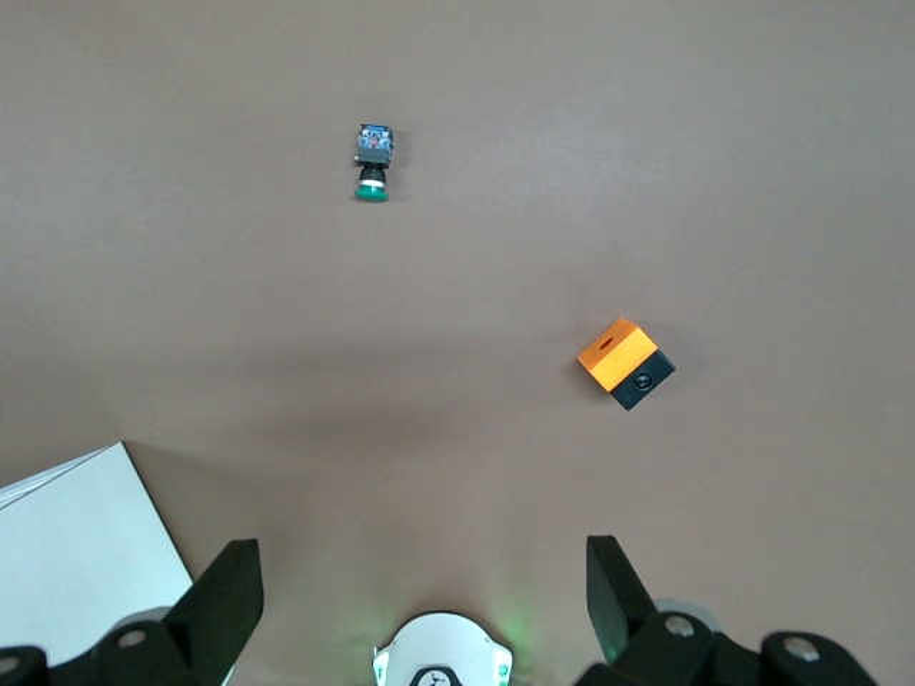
Input: How about the orange block, does it exceed 12 centimetres across?
Output: no
Input: i need the depth for the orange block
Output: 59.6 centimetres
